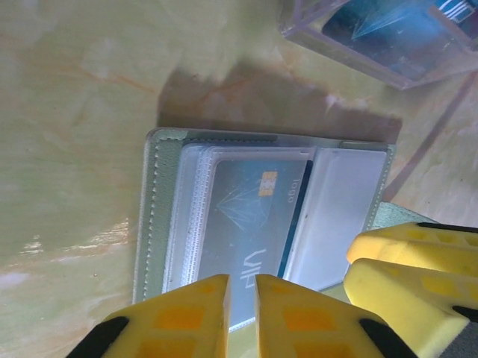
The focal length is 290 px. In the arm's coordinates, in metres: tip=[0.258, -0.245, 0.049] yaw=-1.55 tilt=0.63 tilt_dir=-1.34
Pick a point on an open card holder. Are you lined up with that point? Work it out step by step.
Open card holder: at (153, 224)
Where the gripper would land if lowered straight down: (205, 235)
Gap right in the image ≈ -0.017 m
Gap up in the image ≈ 0.007 m
Image right, in the arm's axes = (cos(yaw), sin(yaw)) = (cos(-1.55), sin(-1.55)) = (0.021, -1.000)
Image up, in the arm's axes = (-sin(yaw), cos(yaw)) = (1.000, 0.021)
Move = gap right * image right + gap up * image up = -0.017 * (0.021, -1.000) + 0.007 * (1.000, 0.021) = (0.007, 0.017) m
Goal = tip + move = (0.258, -0.245) + (0.007, 0.017) = (0.265, -0.228) m
Length of the move = sqrt(0.007^2 + 0.017^2) = 0.018 m
Lined up (within 0.02 m)? 0.018 < 0.02, so yes
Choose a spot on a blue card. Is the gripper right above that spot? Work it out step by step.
Blue card: at (239, 224)
Where the gripper would land if lowered straight down: (205, 235)
Gap right in the image ≈ 0.015 m
Gap up in the image ≈ 0.001 m
Image right, in the arm's axes = (cos(yaw), sin(yaw)) = (cos(-1.55), sin(-1.55)) = (0.021, -1.000)
Image up, in the arm's axes = (-sin(yaw), cos(yaw)) = (1.000, 0.021)
Move = gap right * image right + gap up * image up = 0.015 * (0.021, -1.000) + 0.001 * (1.000, 0.021) = (0.001, -0.015) m
Goal = tip + move = (0.258, -0.245) + (0.001, -0.015) = (0.259, -0.260) m
Length of the move = sqrt(0.001^2 + (-0.015)^2) = 0.015 m
Lined up (within 0.02 m)? 0.015 < 0.02, so yes
